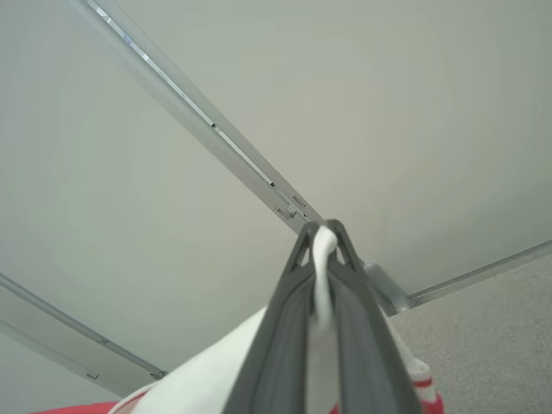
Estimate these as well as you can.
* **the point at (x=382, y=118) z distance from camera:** 49.5 cm
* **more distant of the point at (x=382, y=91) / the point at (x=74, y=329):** The point at (x=74, y=329)
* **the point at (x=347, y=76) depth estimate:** 47.4 cm
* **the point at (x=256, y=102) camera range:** 54.1 cm
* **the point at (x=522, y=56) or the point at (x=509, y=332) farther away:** The point at (x=522, y=56)
